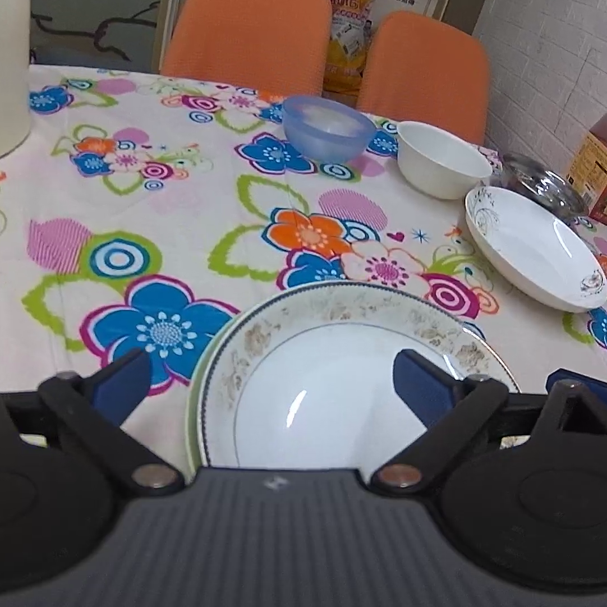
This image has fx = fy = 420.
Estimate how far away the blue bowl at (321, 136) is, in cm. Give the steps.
Real span: about 8.6 cm
Edges: (283, 112), (365, 148)
Apparent span = sqrt((365 - 283)^2 + (148 - 112)^2) = 90 px
Depth = focal length * real span / apparent span = 420 * 8.6 / 90 = 40.1 cm
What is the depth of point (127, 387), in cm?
11.9
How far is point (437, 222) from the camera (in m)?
0.389
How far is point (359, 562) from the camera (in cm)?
4.2
